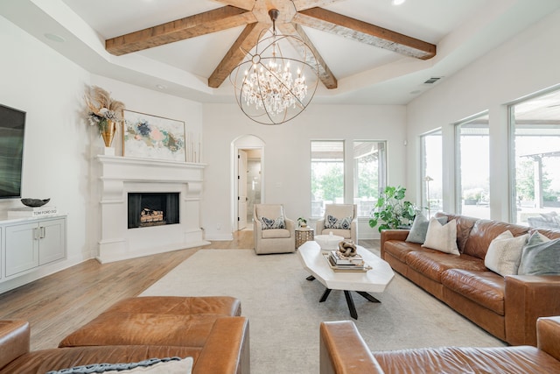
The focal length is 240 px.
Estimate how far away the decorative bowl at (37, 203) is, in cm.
298.6
